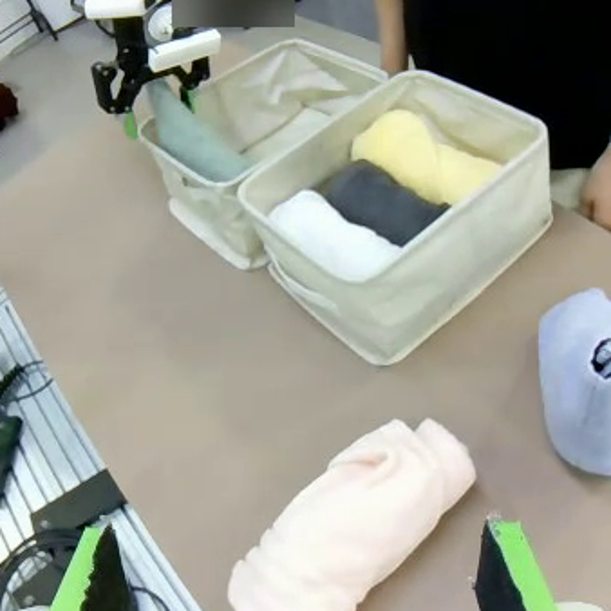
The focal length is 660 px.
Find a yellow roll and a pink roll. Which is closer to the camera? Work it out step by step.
Yellow roll: pixel (398, 141), depth ≈ 72.1 cm
Pink roll: pixel (353, 525), depth ≈ 50.5 cm
Compare the depths: 50.5 < 72.1
Closer: pink roll
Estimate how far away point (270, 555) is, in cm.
51.3
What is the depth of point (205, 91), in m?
0.851
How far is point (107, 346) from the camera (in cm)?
79.6
